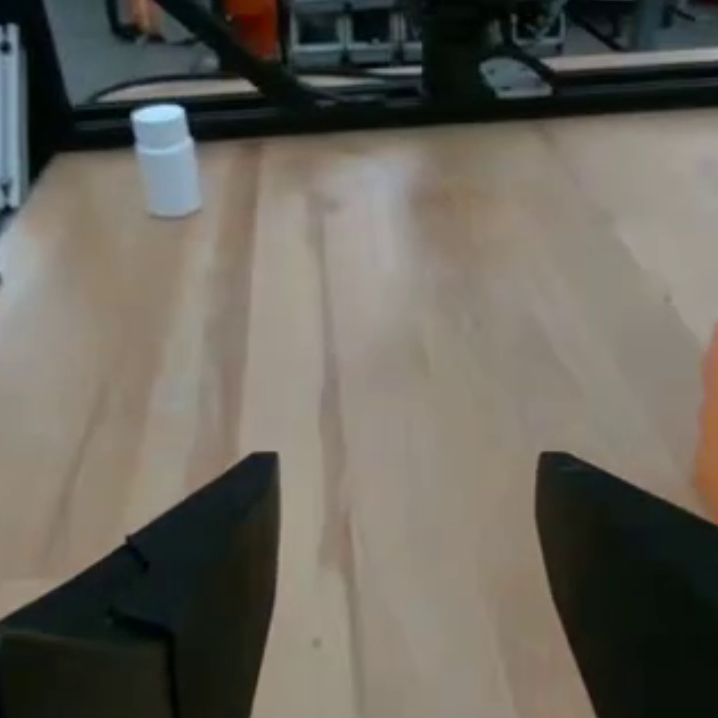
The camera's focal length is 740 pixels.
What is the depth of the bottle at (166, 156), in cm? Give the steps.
True size ≈ 7.6 cm
Endpoints: (157, 104), (178, 216)
Size in the image = √((178 - 157)² + (216 - 104)²) = 114 px
Distance = focal length × true size / size in the image = 740 × 7.6 / 114 = 49.3 cm
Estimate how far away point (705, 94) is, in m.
0.646
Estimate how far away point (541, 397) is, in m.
0.347
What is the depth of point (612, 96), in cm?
64.2
